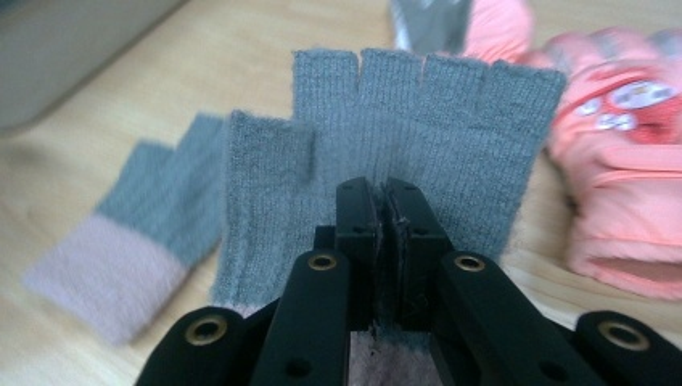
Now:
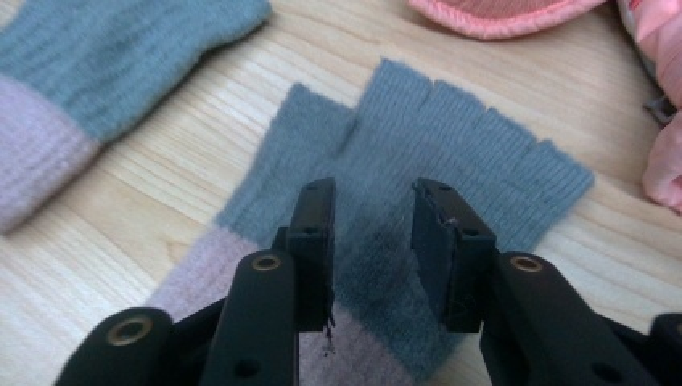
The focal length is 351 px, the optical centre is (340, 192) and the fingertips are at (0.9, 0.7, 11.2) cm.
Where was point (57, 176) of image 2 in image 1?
[165, 296]
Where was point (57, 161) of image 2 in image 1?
[165, 286]
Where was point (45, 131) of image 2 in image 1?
[156, 265]
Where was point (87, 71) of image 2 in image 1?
[178, 217]
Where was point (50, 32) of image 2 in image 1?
[146, 189]
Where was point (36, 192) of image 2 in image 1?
[153, 309]
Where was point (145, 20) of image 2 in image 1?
[210, 173]
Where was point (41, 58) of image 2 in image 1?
[143, 209]
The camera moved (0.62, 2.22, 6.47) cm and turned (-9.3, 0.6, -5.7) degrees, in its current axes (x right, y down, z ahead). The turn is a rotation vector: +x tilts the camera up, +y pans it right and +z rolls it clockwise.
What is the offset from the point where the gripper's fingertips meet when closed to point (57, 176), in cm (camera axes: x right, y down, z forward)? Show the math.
Match in image 1: (165, 296)
Lens distortion: small
Corrected for the turn = (165, 296) rotated by (9.3, -0.6, 5.7) degrees = (159, 219)
Parallax in x = 159 - 57 = 102 px
Pixels from centre = 159 - 340 = -181 px
Depth = (focal length · move right - pixels from centre · move ahead) / parallax = (351 · 0.62 - (-181) · 6.47) / 102 = (217.62 - (-1171.07)) / 102 = 1388.69 / 102 = 13.6 cm
Right of the camera = (x - centre x) · depth / focal length = (57 - 340) · 13.6 / 351 = -11.0 cm
Down from the camera = (y - centre y) · depth / focal length = (176 - 192) · 13.6 / 351 = -0.6 cm
Offset = (right, down, depth) - fingertips = (-11.0, -0.6, 13.6) - (0.9, 0.7, 11.2) = (-11.9, -1.3, 2.4) cm
Between the fingers? no
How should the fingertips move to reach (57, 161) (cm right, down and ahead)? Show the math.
Match in image 1: (165, 286)
Lens distortion: small
Corrected for the turn = (165, 286) rotated by (9.3, -0.6, 5.7) degrees = (159, 210)
Parallax in x = 159 - 57 = 102 px
Pixels from centre = 159 - 340 = -181 px
Depth = (focal length · move right - pixels from centre · move ahead) / parallax = (351 · 0.62 - (-181) · 6.47) / 102 = (217.62 - (-1171.07)) / 102 = 1388.69 / 102 = 13.6 cm
Right of the camera = (x - centre x) · depth / focal length = (57 - 340) · 13.6 / 351 = -11.0 cm
Down from the camera = (y - centre y) · depth / focal length = (161 - 192) · 13.6 / 351 = -1.2 cm
Offset = (right, down, depth) - fingertips = (-11.0, -1.2, 13.6) - (0.9, 0.7, 11.2) = (-11.9, -1.9, 2.4) cm
Between the fingers? no
